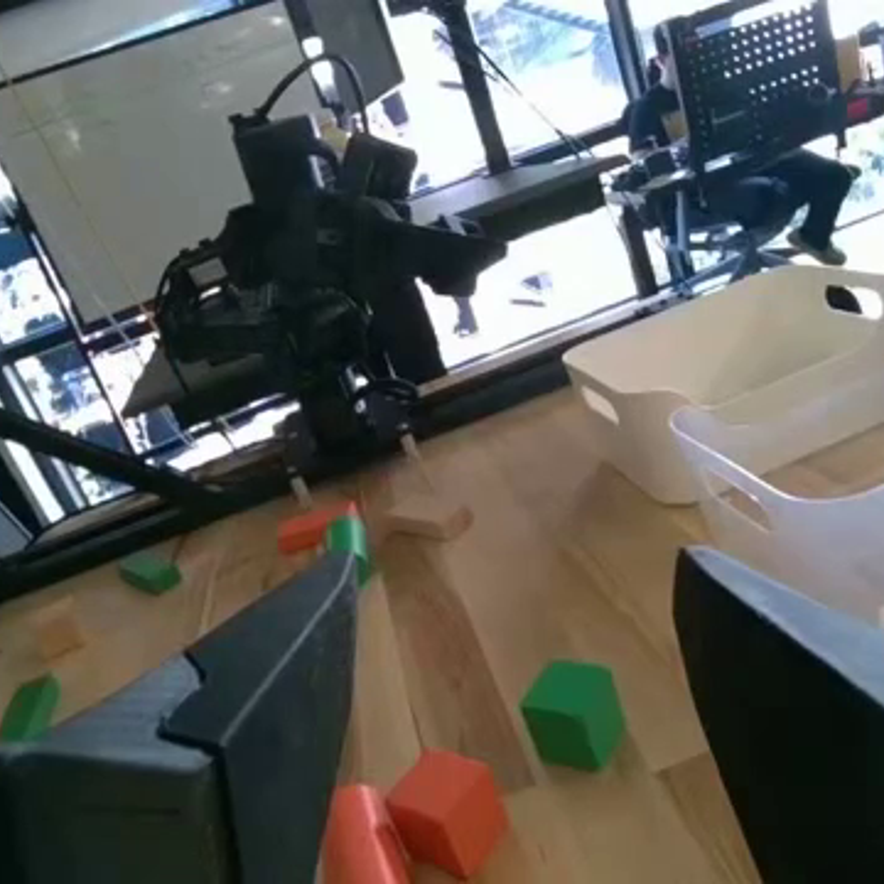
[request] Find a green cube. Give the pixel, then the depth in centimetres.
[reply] [575, 713], 31.5 cm
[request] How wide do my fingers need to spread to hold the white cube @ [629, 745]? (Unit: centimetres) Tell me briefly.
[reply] I don't see a white cube.
